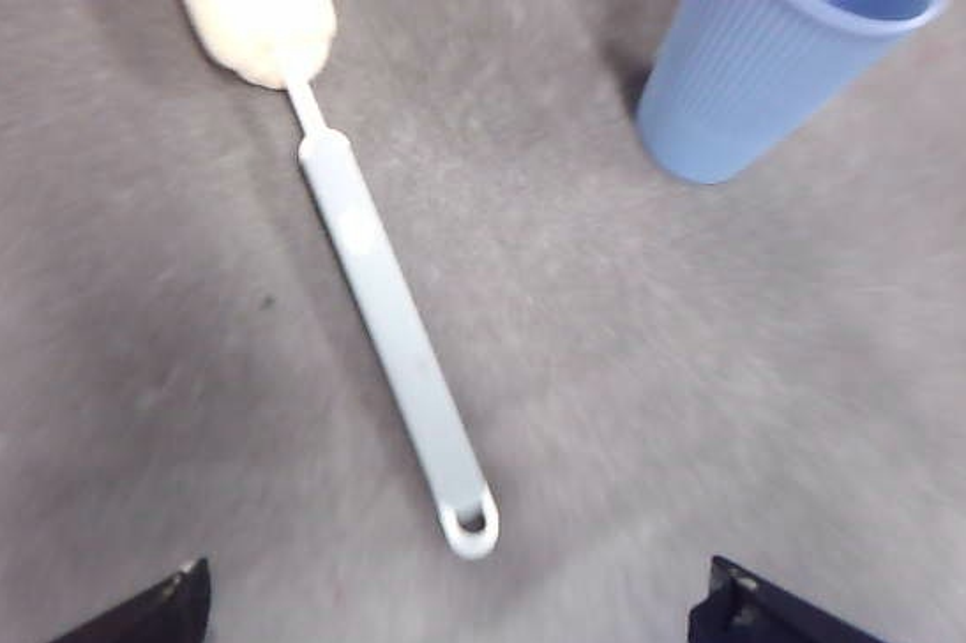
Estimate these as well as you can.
How far does the brush seen at <384, 318> sit from the gripper fingertips?
A: 17.6 centimeters B: 35.1 centimeters
Answer:
A
I need to point straight at the cup seen at <763, 80>. How much left/right, how much up/down?
A: left by 11.1 centimeters; down by 8.7 centimeters B: right by 11.1 centimeters; up by 8.7 centimeters C: right by 11.1 centimeters; down by 8.7 centimeters D: left by 11.1 centimeters; up by 8.7 centimeters
Answer:
B
For this image, determine the depth of the cup seen at <763, 80>.
A: 64.3 centimeters B: 29.4 centimeters C: 43.5 centimeters
Answer:
B
